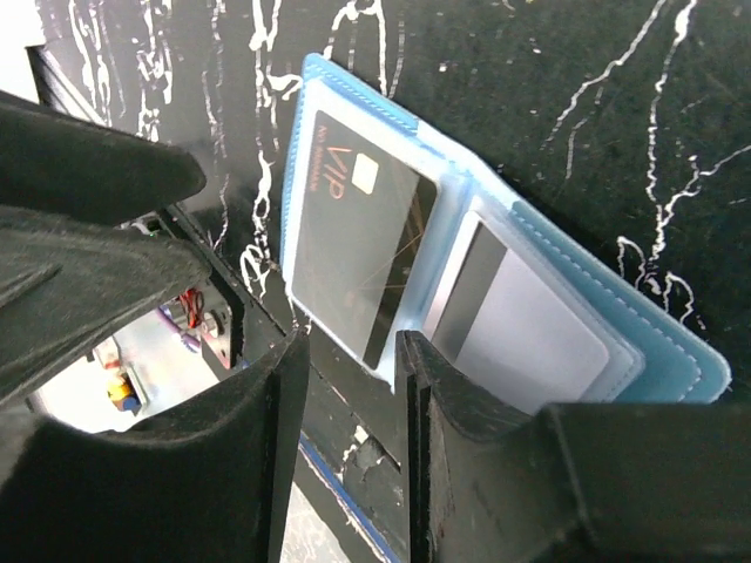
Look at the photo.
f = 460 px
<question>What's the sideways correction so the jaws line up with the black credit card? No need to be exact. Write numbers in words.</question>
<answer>right: six millimetres</answer>
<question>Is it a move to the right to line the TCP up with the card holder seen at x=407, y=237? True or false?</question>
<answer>true</answer>
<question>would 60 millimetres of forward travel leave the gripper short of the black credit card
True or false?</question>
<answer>false</answer>
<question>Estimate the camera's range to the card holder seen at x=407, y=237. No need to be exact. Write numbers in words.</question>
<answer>one hundred forty-three millimetres</answer>
